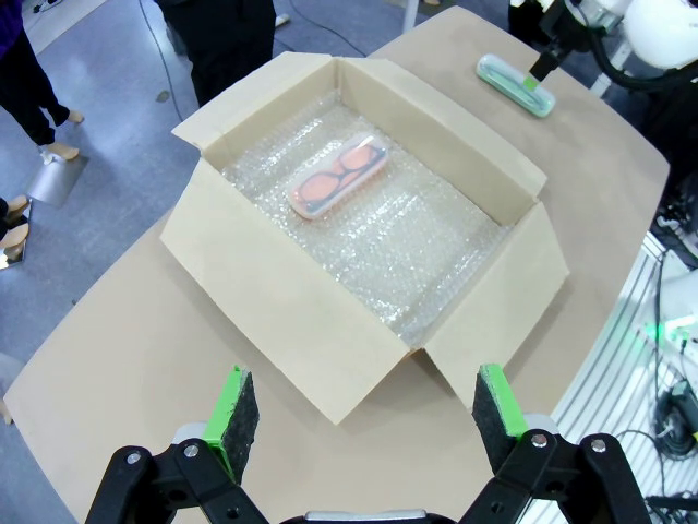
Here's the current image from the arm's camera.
Estimate the distance between the camera and the point at x=562, y=234. Report lengths in centimetres. Just the number.
56
How far off is the point at x=340, y=480 from whoever took this picture? Report lengths in centimetres. Just the number.
43
Does the camera see the point at x=435, y=66 at a greater distance than the point at x=343, y=455?
yep
